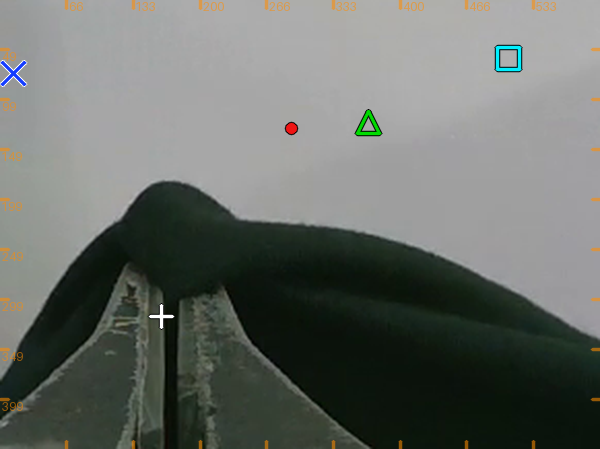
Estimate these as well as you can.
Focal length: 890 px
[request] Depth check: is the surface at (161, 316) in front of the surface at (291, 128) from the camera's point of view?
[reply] Yep
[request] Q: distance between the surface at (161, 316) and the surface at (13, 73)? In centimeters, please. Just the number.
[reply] 71.9
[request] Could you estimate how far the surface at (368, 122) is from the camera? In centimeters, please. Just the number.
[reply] 90.4
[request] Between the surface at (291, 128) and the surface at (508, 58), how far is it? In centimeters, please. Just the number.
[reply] 22.6
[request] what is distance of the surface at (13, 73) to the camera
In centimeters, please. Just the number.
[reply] 77.6
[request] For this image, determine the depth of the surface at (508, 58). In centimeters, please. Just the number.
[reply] 91.0
